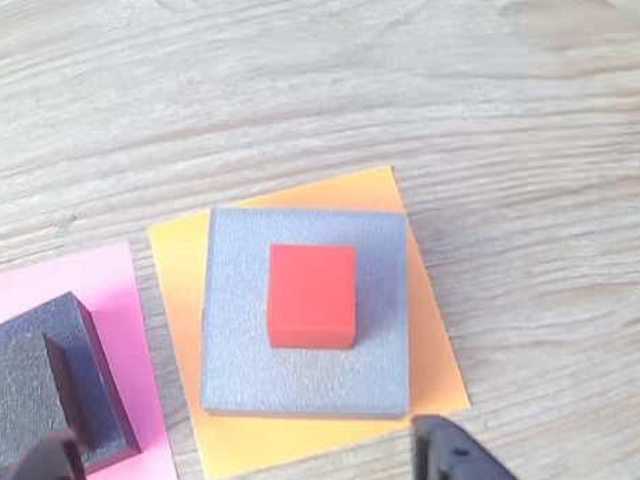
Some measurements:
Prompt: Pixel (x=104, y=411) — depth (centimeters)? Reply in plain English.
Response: Pixel (x=104, y=411) is at a depth of 24.9cm.

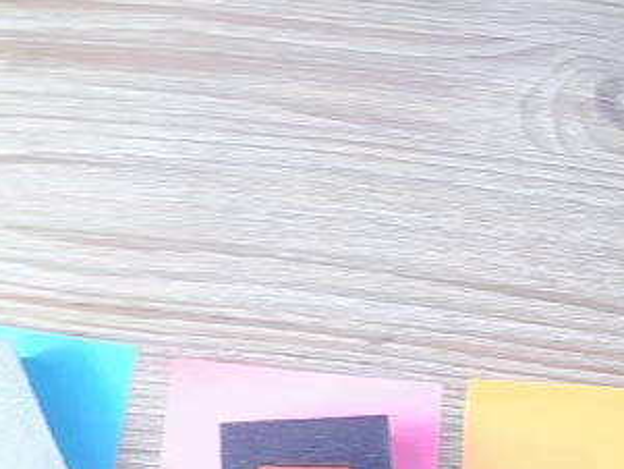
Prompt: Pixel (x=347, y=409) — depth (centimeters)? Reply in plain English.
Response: Pixel (x=347, y=409) is at a depth of 30.5cm.

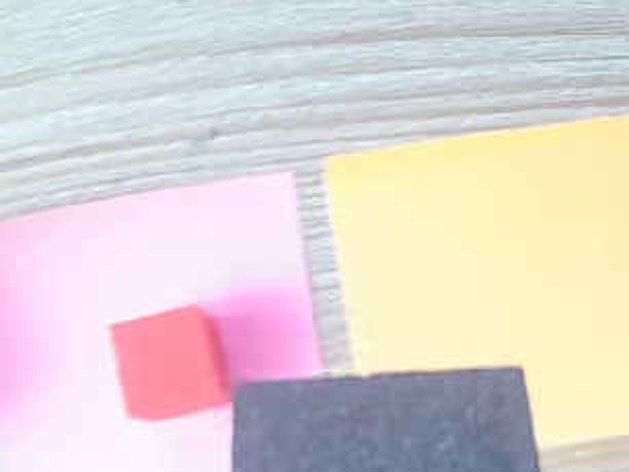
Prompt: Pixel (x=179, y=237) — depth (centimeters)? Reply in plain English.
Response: Pixel (x=179, y=237) is at a depth of 33.7cm.

